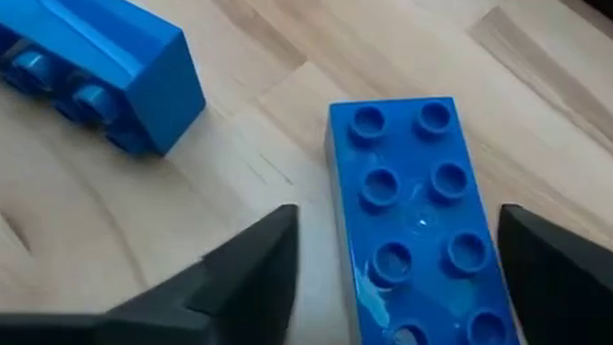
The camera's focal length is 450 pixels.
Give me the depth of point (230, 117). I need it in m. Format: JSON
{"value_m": 0.128}
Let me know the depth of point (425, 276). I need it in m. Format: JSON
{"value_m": 0.092}
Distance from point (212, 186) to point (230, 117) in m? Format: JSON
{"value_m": 0.021}
